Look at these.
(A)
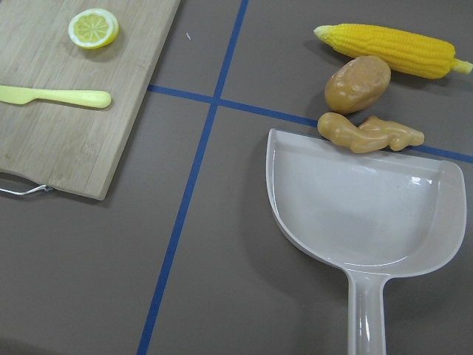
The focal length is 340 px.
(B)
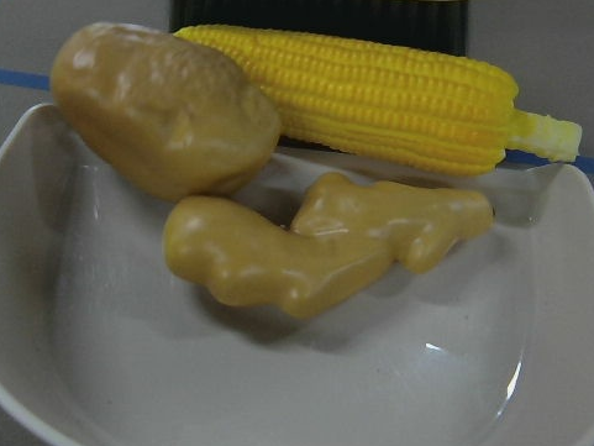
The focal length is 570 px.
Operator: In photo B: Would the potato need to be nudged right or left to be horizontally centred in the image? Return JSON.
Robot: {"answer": "right"}
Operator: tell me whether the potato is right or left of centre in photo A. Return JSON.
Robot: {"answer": "right"}
